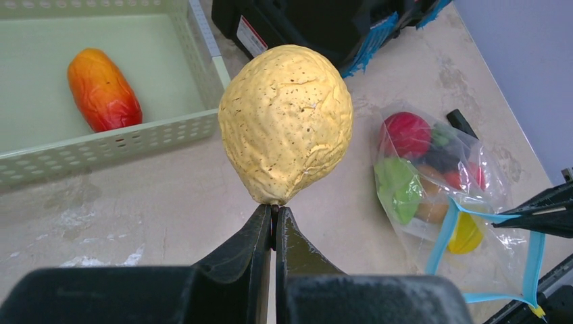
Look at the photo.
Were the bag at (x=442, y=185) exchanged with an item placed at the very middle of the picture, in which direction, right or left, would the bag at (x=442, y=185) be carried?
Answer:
left
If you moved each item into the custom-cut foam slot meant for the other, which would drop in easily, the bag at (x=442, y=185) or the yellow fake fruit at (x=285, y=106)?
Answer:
the yellow fake fruit
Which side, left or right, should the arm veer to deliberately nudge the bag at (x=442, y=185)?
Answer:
right
